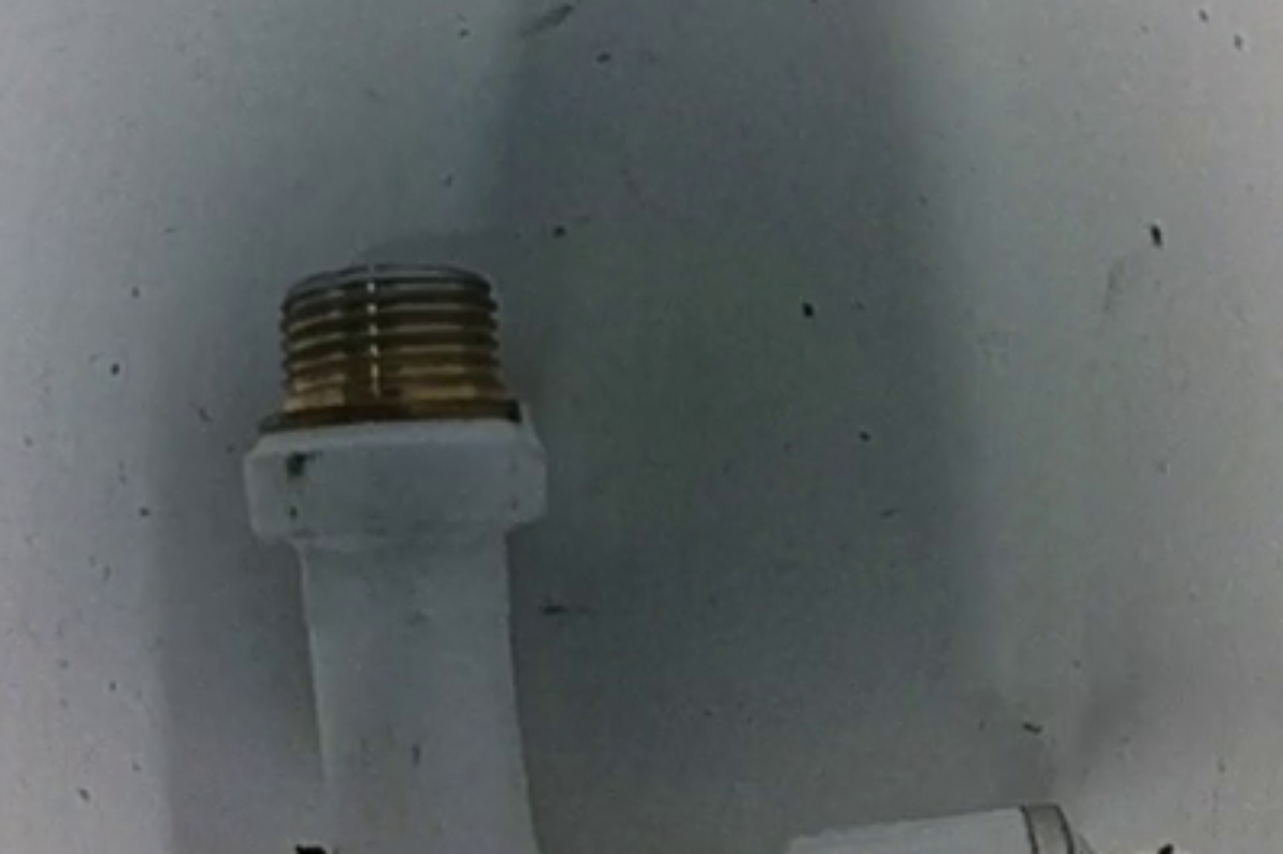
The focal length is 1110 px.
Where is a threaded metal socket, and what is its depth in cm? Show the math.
Location: (385, 343)
Endpoints: (282, 347), (498, 341)
Apparent size = sqrt((498 - 282)^2 + (347 - 341)^2) = 216 px
Physical size: about 2.1 cm
Distance = focal length * physical size / apparent size = 1110 * 2.1 / 216 = 10.8 cm
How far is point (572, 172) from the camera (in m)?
0.117
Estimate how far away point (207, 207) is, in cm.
11.7
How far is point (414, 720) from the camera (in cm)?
9.2
